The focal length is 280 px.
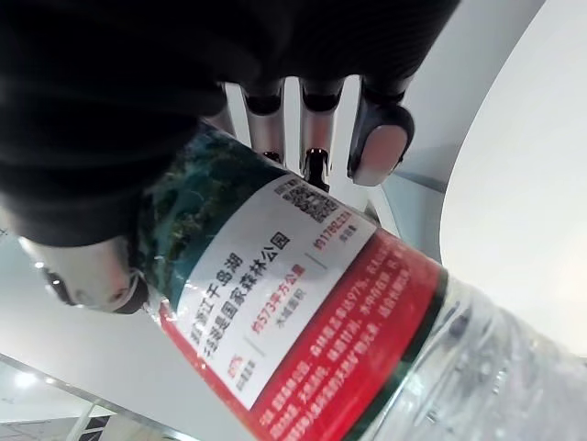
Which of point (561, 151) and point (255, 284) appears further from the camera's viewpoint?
point (561, 151)

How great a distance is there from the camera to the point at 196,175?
0.076m

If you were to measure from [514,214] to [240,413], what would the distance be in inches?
16.11

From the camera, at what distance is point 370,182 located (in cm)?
11.7

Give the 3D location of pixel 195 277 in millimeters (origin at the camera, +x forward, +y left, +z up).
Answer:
(72, 23, -12)

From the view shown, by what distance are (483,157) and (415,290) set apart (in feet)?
1.689

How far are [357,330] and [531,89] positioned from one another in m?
0.506

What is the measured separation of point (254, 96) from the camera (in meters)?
0.119

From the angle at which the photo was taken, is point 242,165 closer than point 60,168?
No

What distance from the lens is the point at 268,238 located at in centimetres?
7.1

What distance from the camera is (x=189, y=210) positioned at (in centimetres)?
7.3

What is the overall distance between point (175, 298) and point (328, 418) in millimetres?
48

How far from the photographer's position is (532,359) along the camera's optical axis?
0.207 feet

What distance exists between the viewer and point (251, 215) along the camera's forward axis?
7.3cm

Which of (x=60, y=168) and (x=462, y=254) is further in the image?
(x=462, y=254)

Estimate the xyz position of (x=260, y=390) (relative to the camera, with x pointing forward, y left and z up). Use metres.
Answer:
(0.066, 0.006, -0.038)

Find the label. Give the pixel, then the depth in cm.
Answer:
(302, 302), 6.6 cm

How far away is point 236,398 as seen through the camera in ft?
0.224
